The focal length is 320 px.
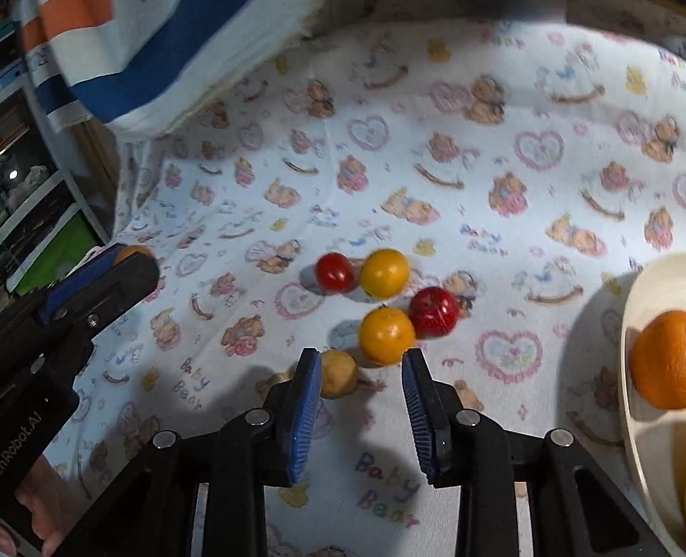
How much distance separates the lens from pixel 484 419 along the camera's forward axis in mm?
77

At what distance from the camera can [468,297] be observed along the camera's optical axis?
17.2cm

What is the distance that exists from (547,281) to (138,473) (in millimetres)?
210

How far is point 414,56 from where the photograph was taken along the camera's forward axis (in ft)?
0.55

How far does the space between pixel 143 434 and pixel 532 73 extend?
329 mm

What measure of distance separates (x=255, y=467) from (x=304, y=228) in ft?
0.70

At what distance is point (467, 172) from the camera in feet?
0.70

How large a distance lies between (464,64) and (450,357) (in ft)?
0.58

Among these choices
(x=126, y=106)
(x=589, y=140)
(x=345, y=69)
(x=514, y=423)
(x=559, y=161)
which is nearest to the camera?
(x=514, y=423)

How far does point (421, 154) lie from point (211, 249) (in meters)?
0.20

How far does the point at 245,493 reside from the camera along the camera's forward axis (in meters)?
0.05

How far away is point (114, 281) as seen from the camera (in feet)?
0.33

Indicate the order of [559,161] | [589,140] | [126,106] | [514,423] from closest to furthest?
[514,423], [589,140], [559,161], [126,106]

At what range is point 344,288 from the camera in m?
0.19

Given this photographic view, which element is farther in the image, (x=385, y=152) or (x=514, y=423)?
(x=385, y=152)

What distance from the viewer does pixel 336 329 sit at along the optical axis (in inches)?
7.07

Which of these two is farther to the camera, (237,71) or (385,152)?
(385,152)

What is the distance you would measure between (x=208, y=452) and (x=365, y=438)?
0.08 meters

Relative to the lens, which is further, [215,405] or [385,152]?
[385,152]

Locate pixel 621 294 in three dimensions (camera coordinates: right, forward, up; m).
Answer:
(0.172, 0.139, -0.011)

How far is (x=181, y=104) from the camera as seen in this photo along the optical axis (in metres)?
0.21

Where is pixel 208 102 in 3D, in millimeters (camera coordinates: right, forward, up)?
(-105, 201, 135)

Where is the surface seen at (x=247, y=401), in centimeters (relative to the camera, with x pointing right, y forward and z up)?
(-5.2, 15.8, -6.7)
